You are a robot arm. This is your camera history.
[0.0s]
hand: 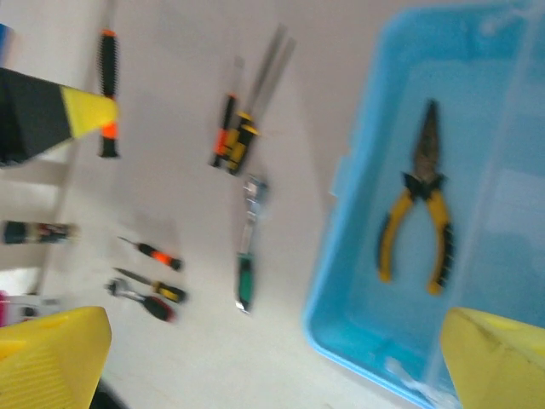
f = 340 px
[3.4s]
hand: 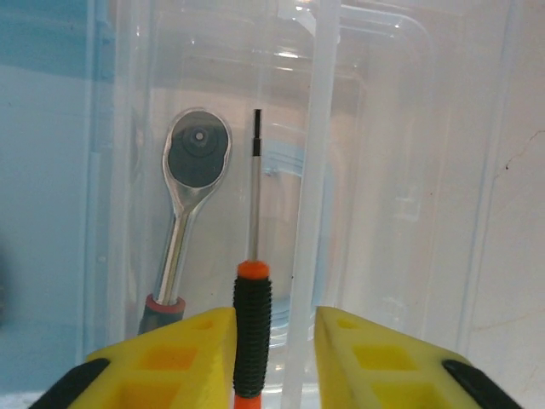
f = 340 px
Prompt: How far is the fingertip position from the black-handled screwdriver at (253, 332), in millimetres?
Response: 16 millimetres

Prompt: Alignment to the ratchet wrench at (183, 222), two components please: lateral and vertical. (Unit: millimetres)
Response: 39 millimetres to the left and 2 millimetres up

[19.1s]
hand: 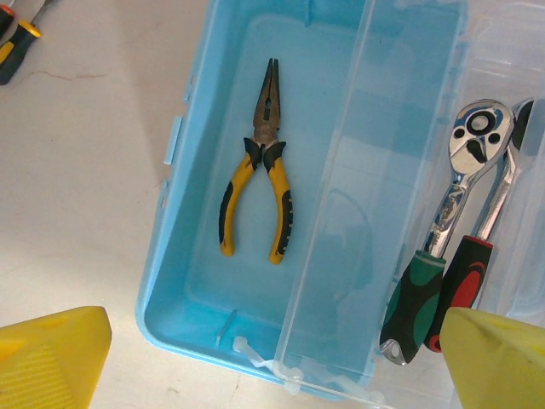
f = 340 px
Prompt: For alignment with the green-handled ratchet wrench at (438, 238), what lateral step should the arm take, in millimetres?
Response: 89 millimetres to the right

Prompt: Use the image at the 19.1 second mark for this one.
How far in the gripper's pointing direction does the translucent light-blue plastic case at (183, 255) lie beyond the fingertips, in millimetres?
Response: 148 millimetres

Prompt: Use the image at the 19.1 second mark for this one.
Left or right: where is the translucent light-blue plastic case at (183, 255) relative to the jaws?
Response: left

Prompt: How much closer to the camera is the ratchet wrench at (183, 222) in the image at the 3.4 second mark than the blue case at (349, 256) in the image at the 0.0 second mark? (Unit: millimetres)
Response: 154 millimetres

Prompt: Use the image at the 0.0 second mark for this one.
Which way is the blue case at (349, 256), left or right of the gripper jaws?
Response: right

